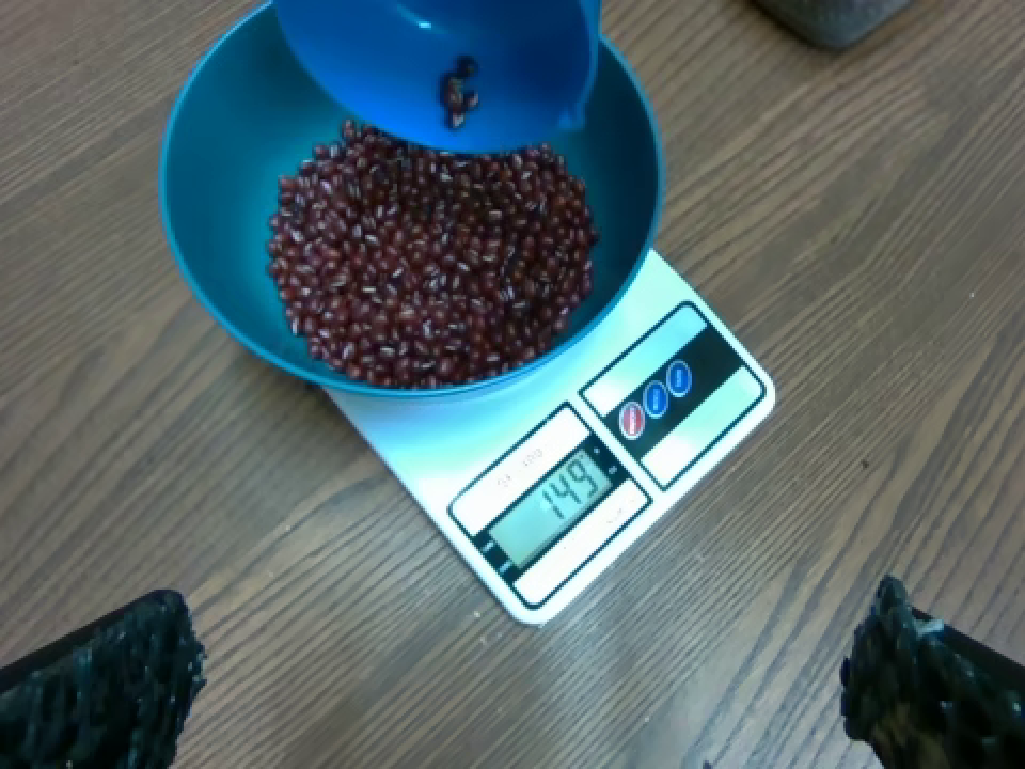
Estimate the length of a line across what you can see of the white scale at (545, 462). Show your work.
Physical size ≈ 15.2 cm
Edges: (429, 514), (695, 292)
Size in the image = √((695 - 429)² + (514 - 292)²) = 346 px
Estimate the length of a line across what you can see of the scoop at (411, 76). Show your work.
Physical size ≈ 8.4 cm
Edges: (312, 76), (594, 76)
Size in the image = 594 - 312 = 282 px
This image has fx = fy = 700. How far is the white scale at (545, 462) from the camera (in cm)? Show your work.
Distance = focal length × physical size / size in the image = 700 × 15.2 / 346 = 30.8 cm
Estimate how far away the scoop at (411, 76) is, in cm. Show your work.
Distance = focal length × physical size / size in the image = 700 × 8.4 / 282 = 20.9 cm
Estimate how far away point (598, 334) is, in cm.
30.4
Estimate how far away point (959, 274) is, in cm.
34.8
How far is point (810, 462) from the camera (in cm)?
31.5
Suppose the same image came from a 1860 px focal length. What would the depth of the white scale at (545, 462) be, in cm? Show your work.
Distance = focal length × physical size / size in the image = 1860 × 15.2 / 346 = 81.7 cm
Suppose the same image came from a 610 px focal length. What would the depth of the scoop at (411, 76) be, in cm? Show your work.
Distance = focal length × physical size / size in the image = 610 × 8.4 / 282 = 18.2 cm
